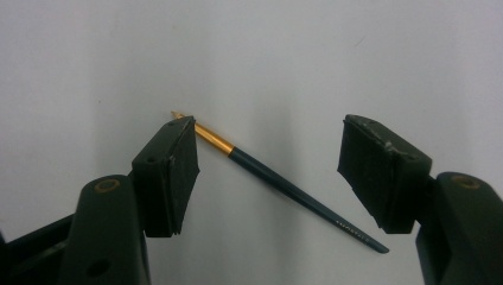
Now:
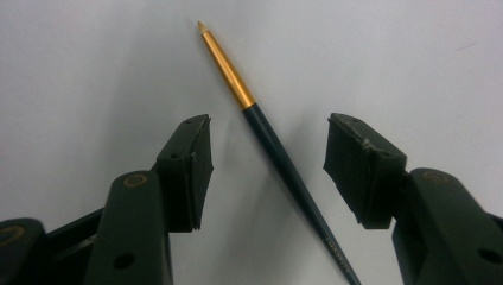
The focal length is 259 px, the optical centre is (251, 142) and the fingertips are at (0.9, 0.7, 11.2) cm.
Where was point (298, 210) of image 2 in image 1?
[303, 209]
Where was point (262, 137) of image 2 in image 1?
[250, 168]
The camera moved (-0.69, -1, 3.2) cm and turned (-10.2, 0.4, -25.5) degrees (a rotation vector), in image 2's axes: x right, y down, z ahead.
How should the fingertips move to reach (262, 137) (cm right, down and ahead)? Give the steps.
Same point in image 1: (250, 168)
Lens distortion: small
With the camera's turn undone = (250, 168) rotated by (10.2, -0.4, 25.5) degrees = (247, 120)
Shift in y = 120 - 137 = -17 px
Pixels from centre = 120 - 142 = -22 px
Depth = (focal length * move down - pixels from centre * move ahead) / shift = (259 * (-1) - (-22) * 3.2) / (-17) = (-259 - (-70.4)) / (-17) = -188.6 / (-17) = 11.1 cm
Right of the camera = (x - centre x) * depth / focal length = (262 - 251) * 11.1 / 259 = 0.5 cm
Down from the camera = (y - centre y) * depth / focal length = (137 - 142) * 11.1 / 259 = -0.2 cm
From the fingertips = (right, down, depth) - fingertips = (0.5, -0.2, 11.1) - (0.9, 0.7, 11.2) = (-0.4, -0.9, -0.1) cm
If I closed now, would that point be between the fingertips? yes
